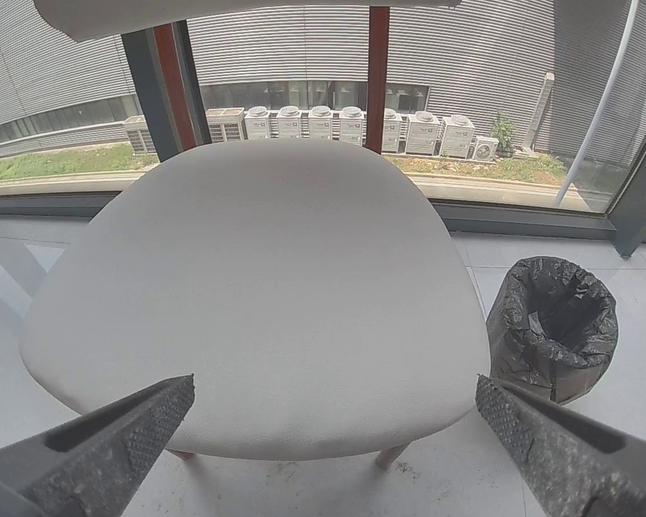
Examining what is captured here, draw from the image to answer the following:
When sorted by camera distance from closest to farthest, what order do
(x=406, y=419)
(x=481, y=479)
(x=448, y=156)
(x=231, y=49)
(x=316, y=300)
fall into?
1. (x=406, y=419)
2. (x=316, y=300)
3. (x=481, y=479)
4. (x=231, y=49)
5. (x=448, y=156)

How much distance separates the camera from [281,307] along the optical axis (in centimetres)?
22.3

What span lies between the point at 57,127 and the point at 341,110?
997mm

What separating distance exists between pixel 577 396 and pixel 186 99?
3.418 feet

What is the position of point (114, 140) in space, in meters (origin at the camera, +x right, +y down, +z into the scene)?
(-0.692, -0.379, 0.818)

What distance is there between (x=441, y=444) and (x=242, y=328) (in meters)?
0.523

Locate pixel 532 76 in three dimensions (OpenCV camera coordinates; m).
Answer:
(0.538, -0.455, 0.581)

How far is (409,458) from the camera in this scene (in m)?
0.504

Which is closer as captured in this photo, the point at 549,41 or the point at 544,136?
the point at 549,41

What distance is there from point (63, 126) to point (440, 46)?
1208 millimetres

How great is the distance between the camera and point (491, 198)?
88.1 cm

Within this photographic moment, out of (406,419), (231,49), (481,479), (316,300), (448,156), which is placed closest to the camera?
(406,419)

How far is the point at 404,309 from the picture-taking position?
0.720 feet

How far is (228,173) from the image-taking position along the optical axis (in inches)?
12.85

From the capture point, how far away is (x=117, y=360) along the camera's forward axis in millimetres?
191

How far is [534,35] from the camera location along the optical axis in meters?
0.506

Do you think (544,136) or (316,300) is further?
(544,136)

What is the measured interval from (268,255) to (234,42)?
64.9cm

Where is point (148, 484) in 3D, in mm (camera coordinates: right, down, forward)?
(-340, 450, 457)

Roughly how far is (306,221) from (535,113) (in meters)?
0.792

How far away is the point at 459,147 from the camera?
2.508ft

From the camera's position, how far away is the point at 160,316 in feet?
0.704

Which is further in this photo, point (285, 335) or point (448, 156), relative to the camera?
point (448, 156)
